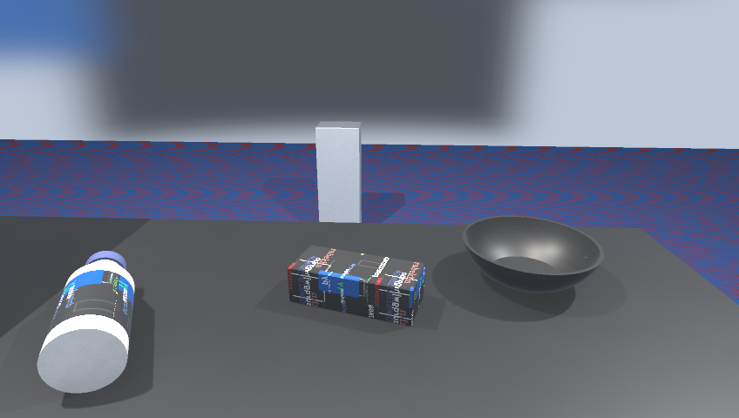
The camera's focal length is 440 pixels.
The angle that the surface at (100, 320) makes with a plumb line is 60°.
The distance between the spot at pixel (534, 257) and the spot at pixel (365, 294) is 0.189 m.
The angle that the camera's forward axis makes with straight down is 68°.
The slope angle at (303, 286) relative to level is 90°.
